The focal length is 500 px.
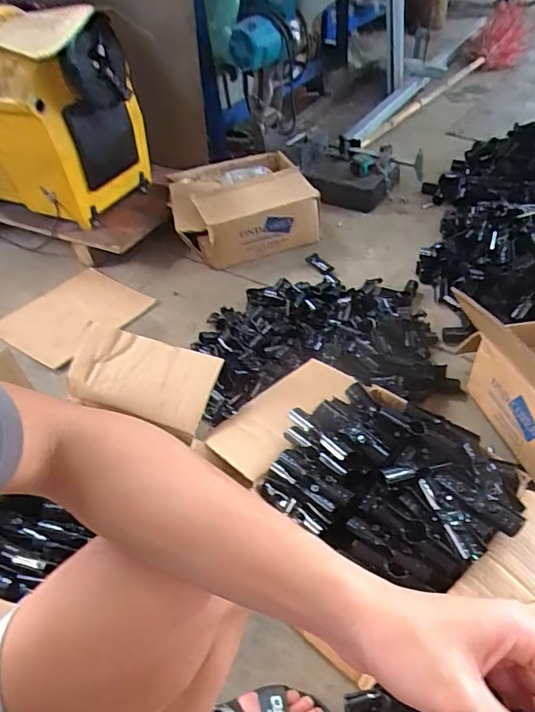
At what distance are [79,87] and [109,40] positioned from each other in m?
0.13

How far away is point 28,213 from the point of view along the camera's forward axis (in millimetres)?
1597

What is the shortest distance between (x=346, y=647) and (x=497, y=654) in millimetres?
79

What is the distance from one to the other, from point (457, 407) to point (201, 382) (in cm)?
51.4

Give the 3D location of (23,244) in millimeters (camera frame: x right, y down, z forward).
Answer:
(-684, -293, 1642)

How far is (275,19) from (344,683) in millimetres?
1735

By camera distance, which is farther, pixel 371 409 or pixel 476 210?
pixel 476 210

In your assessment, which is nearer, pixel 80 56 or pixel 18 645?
pixel 18 645

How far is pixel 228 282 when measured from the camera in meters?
1.38

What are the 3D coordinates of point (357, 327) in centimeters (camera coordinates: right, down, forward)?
(20.2, -5.1, 107.7)

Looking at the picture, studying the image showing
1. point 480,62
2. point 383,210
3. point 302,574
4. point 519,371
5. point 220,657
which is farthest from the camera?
point 480,62

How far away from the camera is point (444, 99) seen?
2.24 meters

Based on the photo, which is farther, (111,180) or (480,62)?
(480,62)

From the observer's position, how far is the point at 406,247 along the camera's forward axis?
4.574 ft

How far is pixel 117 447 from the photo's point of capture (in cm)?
32.9

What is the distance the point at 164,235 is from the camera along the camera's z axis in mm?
1508

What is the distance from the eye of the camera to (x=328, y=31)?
250.4cm

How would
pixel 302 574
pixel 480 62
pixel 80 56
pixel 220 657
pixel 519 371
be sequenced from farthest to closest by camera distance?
pixel 480 62 > pixel 80 56 > pixel 519 371 > pixel 220 657 > pixel 302 574

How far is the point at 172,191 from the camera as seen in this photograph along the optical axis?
1.56 metres

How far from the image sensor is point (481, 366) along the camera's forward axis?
2.969ft

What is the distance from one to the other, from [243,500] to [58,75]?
1.33 meters

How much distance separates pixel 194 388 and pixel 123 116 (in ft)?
2.96

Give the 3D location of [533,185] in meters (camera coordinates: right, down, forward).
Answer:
(0.751, -0.461, 1.388)
